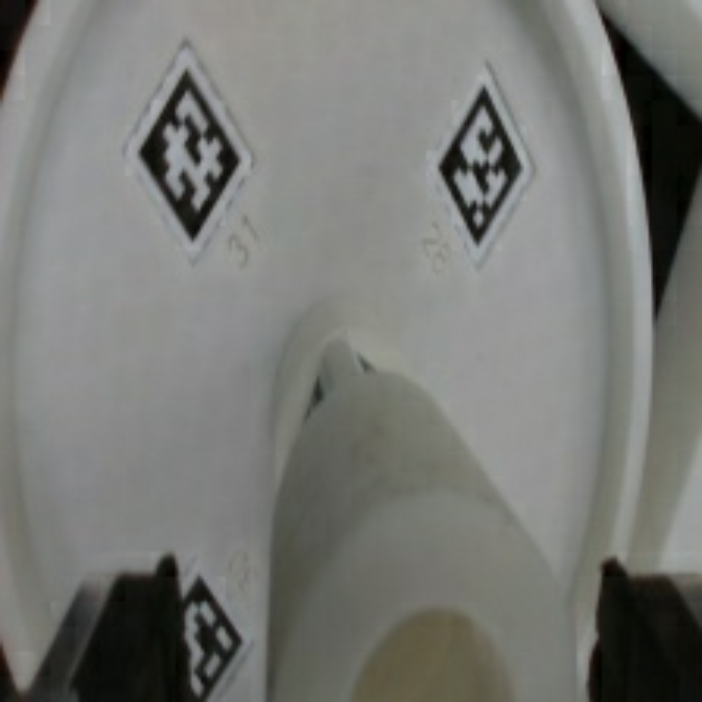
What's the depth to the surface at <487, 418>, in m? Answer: 0.170 metres
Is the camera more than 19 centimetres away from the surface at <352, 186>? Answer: Nope
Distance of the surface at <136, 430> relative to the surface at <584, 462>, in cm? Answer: 15.1 centimetres
